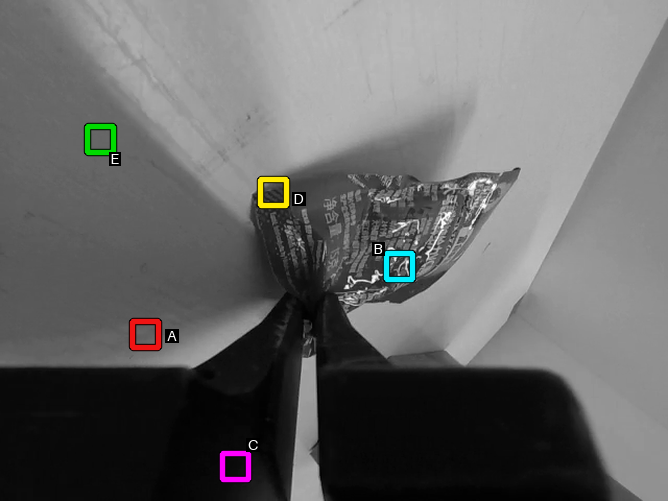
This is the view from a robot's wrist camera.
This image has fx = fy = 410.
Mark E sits 7.6 centimetres from the camera.
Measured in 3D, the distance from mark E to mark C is 6.2 centimetres.
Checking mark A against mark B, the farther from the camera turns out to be mark B.
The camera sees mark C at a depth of 5.0 centimetres.
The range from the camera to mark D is 11.4 centimetres.
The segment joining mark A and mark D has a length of 5.5 centimetres.
